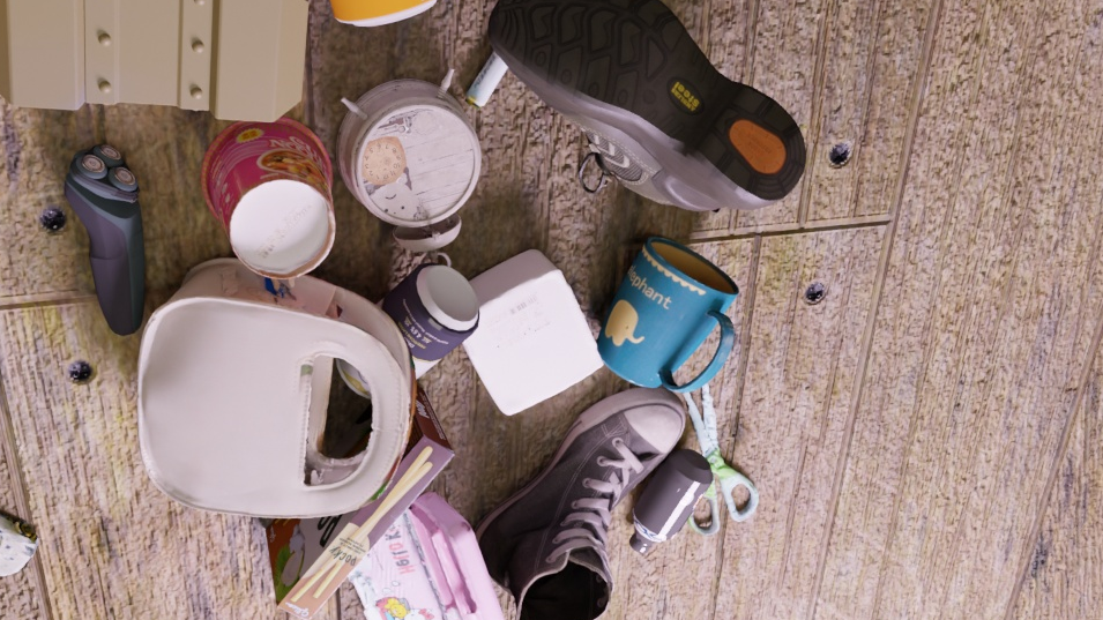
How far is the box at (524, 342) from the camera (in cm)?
86.2
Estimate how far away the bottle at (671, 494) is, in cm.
97.0
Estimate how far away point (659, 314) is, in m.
0.808
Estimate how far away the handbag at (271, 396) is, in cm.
79.4
